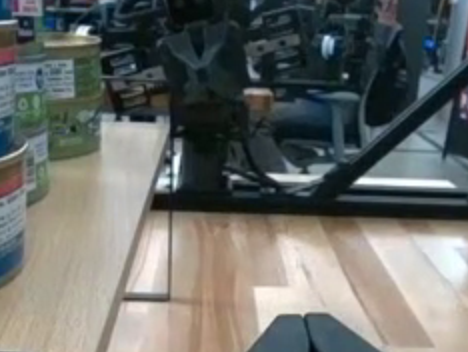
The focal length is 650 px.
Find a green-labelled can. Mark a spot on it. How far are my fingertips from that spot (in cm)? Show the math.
Where the fingertips would meet: pixel (310, 347), depth ≈ 11.0 cm
Green-labelled can: pixel (75, 85), depth ≈ 37.0 cm
Ahead = object depth − fingertip depth = 37.0 − 11.0 = 26.0 cm
Right of the fingertips ≈ -11.0 cm
Down from the fingertips ≈ -10.4 cm
Total distance = √(ahead² + right² + down²) = √(26.0² + (-11.0)² + (-10.4)²) = 30.1 cm
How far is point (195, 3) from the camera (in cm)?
56.6
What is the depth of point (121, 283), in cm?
22.9
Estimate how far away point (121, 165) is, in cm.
37.3
